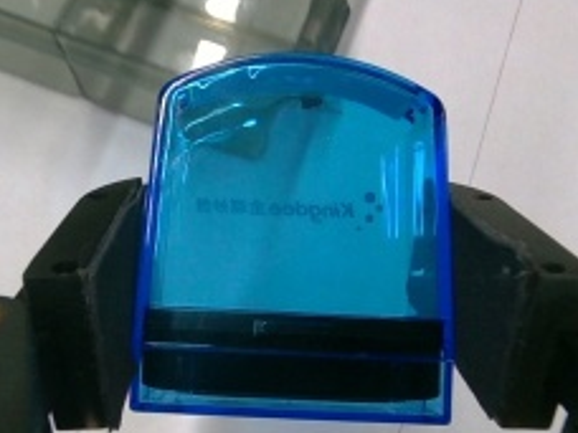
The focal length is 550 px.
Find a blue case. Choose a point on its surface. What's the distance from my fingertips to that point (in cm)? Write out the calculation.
Where the fingertips would meet: pixel (273, 252), depth ≈ 10.8 cm
Blue case: pixel (295, 312), depth ≈ 8.0 cm
Ahead = object depth − fingertip depth = 8.0 − 10.8 = -2.8 cm
Right of the fingertips ≈ 0.2 cm
Down from the fingertips ≈ 1.0 cm
Distance = √(ahead² + right² + down²) = √((-2.8)² + 0.2² + 1.0²) = 3.0 cm
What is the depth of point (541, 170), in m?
0.193
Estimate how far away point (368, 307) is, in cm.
8.0
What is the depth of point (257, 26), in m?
0.201
